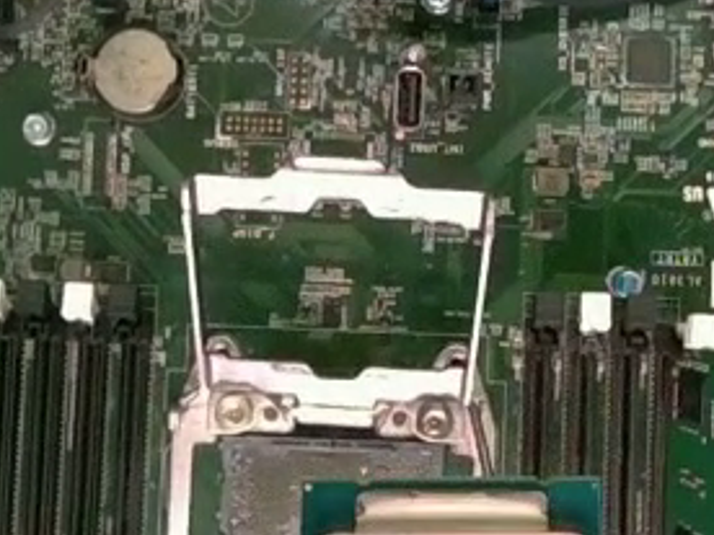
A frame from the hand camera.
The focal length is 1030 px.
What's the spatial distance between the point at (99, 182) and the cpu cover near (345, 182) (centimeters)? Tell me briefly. About 5.9 centimetres, straight-line.
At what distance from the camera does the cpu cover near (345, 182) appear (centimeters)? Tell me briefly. I'd say 24.2 centimetres.
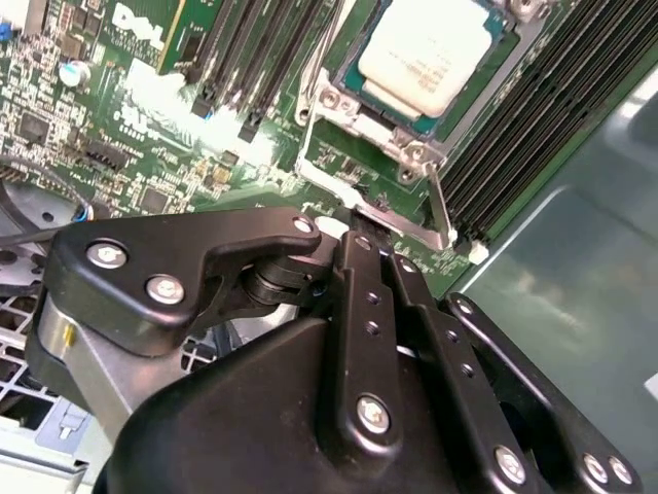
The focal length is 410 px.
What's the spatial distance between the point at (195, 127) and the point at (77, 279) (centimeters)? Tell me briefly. About 13.3 centimetres, straight-line.
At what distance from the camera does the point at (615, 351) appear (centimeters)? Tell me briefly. I'd say 13.9 centimetres.
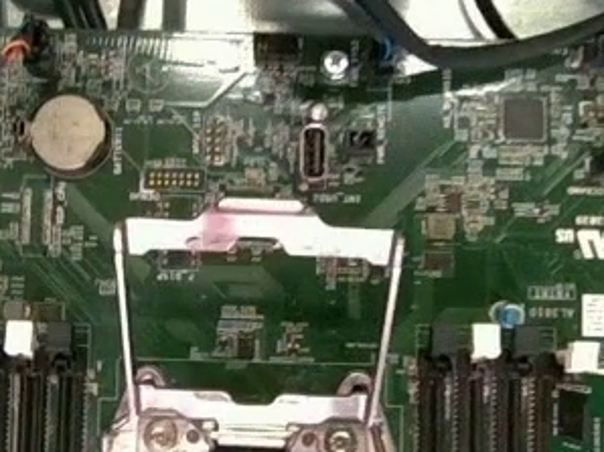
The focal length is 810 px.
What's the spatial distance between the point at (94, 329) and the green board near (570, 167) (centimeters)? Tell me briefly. About 13.5 centimetres, straight-line.
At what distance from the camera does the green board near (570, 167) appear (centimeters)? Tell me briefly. I'd say 22.2 centimetres.
